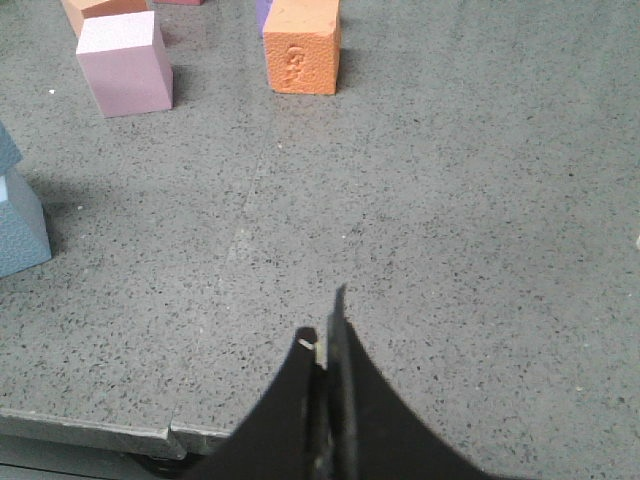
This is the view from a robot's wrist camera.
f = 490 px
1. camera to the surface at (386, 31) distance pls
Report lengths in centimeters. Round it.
The range from the camera to the surface at (386, 31) is 52 cm.
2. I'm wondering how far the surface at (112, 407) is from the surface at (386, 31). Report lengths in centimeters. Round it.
The straight-line distance between the surface at (386, 31) and the surface at (112, 407) is 44 cm.
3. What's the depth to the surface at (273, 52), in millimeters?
Relative to the camera, the surface at (273, 52) sits at a depth of 423 mm.
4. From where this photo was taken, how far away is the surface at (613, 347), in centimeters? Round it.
The range from the camera to the surface at (613, 347) is 28 cm.
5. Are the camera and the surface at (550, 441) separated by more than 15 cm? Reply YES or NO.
YES
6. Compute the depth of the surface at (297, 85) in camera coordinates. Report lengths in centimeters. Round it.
The camera is separated from the surface at (297, 85) by 45 cm.
